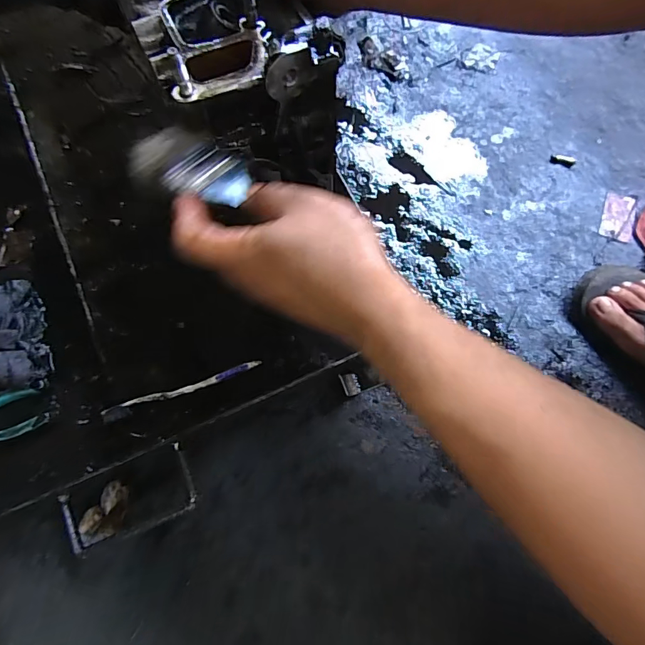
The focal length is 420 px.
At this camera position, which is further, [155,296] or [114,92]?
[114,92]

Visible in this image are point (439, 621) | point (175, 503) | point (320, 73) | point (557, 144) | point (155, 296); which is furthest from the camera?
point (557, 144)

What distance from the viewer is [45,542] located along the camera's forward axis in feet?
1.466

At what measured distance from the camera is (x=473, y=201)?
57.2 centimetres

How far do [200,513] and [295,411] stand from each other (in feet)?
0.476

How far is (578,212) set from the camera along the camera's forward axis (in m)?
0.564

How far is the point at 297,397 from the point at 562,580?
1.069 feet

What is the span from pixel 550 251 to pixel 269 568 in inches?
19.97

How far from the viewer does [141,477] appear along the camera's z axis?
0.459m

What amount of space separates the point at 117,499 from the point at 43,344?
0.202 m

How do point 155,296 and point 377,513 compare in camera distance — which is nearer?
point 377,513

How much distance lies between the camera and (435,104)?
2.039 ft

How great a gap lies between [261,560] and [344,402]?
184 mm

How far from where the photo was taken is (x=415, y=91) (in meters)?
0.627

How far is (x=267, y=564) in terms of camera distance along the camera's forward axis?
17.22 inches

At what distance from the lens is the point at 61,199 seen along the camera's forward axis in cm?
55.9

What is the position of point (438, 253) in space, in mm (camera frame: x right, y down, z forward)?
(150, -90, 547)

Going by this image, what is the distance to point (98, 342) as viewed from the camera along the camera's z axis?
0.502m

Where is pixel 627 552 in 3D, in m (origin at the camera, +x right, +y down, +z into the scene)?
(0.127, 0.096, 0.175)

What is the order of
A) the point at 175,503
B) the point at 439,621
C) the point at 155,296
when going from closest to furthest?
the point at 439,621 < the point at 175,503 < the point at 155,296

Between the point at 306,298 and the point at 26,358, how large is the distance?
1.318ft

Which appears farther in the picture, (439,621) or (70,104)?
(70,104)

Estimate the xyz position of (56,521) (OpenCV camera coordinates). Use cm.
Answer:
(-28.4, 21.3, 45.3)
